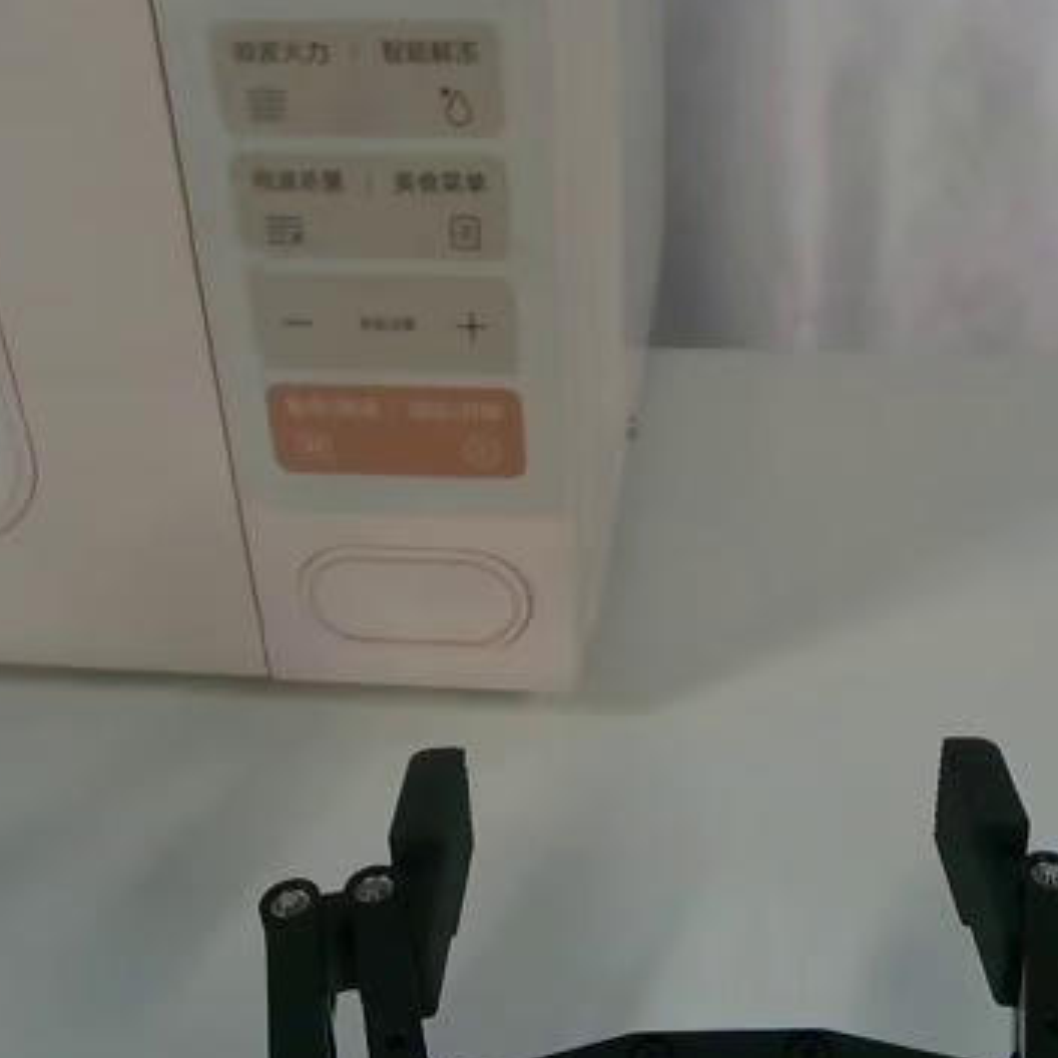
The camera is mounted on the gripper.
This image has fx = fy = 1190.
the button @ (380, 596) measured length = 6 cm
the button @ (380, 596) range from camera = 29 cm
